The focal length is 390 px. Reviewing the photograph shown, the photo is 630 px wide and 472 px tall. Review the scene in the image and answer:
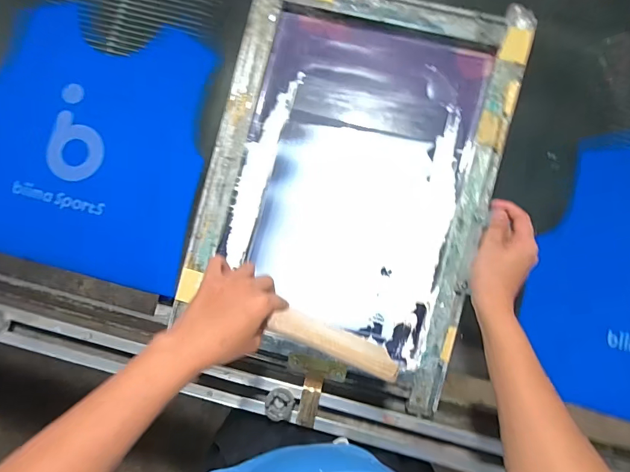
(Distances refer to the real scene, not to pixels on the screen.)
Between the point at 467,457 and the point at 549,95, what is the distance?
54.3 cm

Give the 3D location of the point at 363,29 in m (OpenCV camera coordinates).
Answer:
(0.073, -0.312, 0.603)

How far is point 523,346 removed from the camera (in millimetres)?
426

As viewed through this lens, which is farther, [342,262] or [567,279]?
[567,279]

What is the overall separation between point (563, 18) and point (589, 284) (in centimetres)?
43.4

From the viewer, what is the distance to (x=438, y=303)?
0.552 metres

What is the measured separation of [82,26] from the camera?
677 millimetres

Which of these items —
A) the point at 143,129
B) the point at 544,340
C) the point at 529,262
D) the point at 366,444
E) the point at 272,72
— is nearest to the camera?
the point at 529,262

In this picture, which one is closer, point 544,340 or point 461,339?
point 461,339

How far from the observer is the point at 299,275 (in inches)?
23.26

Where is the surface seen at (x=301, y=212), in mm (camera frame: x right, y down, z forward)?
(-20, -34, 597)

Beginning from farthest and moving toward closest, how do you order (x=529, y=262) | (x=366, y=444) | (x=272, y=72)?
1. (x=272, y=72)
2. (x=366, y=444)
3. (x=529, y=262)

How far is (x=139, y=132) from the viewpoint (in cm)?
66.2

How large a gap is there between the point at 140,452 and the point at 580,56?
1.543 metres

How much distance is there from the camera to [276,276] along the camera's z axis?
0.589 m

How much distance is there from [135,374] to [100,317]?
0.306 meters

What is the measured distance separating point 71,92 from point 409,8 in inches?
21.66

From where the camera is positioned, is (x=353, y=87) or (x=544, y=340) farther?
(x=544, y=340)

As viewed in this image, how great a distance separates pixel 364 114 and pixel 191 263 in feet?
1.121

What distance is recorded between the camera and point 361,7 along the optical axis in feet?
1.905

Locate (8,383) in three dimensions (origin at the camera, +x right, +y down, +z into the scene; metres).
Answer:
(-1.279, 0.618, 1.640)

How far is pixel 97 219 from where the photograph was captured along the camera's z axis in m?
0.633

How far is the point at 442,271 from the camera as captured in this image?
559 mm
